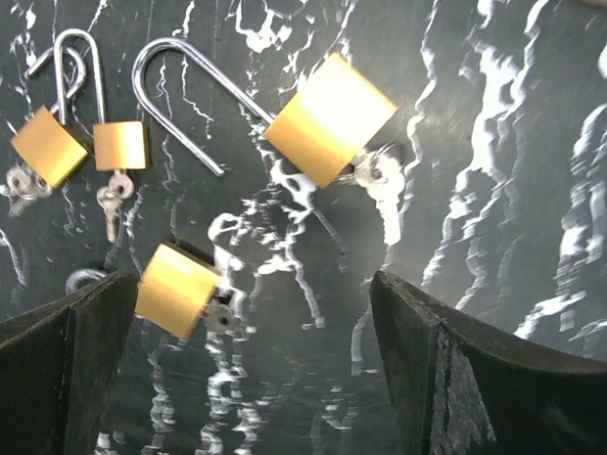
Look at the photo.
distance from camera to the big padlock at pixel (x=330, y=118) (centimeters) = 22.2
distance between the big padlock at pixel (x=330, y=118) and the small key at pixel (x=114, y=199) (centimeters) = 13.6
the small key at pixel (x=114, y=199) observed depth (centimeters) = 24.7
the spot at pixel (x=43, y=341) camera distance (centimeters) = 8.5
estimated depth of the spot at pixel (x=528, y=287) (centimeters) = 25.4
